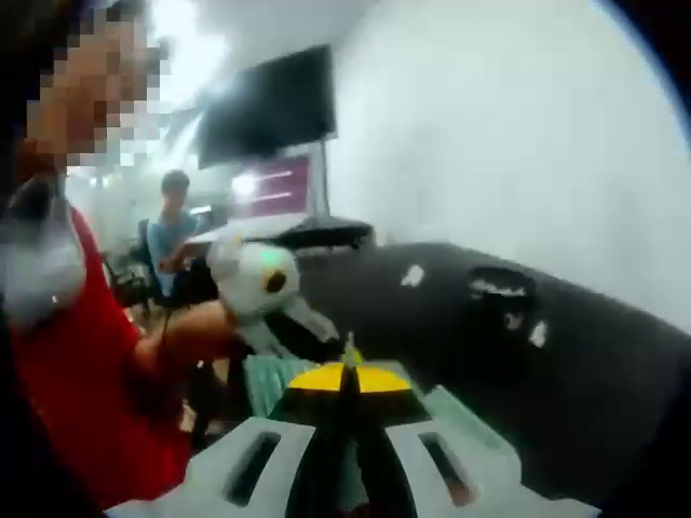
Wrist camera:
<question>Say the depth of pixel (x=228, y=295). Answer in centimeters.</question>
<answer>roughly 18.3 cm</answer>
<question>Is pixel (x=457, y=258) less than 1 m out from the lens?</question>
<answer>yes</answer>
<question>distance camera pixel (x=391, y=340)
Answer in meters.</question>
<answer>roughly 0.274 m</answer>
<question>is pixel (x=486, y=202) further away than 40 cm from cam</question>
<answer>yes</answer>
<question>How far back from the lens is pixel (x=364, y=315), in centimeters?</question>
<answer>roughly 34.3 cm</answer>
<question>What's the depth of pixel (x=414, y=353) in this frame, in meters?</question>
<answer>roughly 0.242 m</answer>
